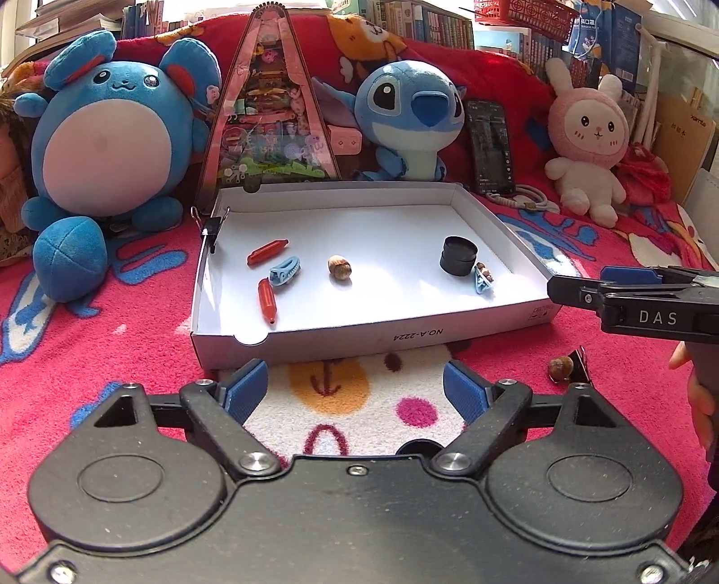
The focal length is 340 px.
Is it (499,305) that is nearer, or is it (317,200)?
(499,305)

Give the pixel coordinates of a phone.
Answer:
[489,146]

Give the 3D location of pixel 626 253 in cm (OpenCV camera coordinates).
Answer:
(43.3, -4.7, 40.8)

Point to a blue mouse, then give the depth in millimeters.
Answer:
[105,148], 236 millimeters

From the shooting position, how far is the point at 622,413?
0.197 meters

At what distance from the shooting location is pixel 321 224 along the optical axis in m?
0.359

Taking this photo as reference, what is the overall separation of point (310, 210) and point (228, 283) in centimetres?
15.5

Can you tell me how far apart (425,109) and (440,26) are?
0.879ft

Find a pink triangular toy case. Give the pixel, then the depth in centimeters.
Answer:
(269, 117), 33.3 centimeters

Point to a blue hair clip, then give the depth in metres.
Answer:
[283,269], 0.268 metres

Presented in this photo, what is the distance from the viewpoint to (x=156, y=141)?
272 mm

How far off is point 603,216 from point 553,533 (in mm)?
604

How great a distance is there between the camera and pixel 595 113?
0.413 m

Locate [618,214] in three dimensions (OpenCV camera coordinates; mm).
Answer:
(507, -132, 496)

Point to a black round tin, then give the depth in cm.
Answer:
(458, 254), 30.4 cm

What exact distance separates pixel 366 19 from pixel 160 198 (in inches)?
15.42

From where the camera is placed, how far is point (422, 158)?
401 mm

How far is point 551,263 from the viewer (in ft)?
1.153

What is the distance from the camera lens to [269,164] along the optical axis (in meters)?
0.362

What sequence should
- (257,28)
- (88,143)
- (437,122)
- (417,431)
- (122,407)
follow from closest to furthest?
(122,407) → (417,431) → (88,143) → (257,28) → (437,122)

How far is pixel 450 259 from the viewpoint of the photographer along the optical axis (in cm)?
31.0

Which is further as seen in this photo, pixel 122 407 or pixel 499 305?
pixel 499 305

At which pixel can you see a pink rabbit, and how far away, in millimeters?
[586, 143], 446 millimeters
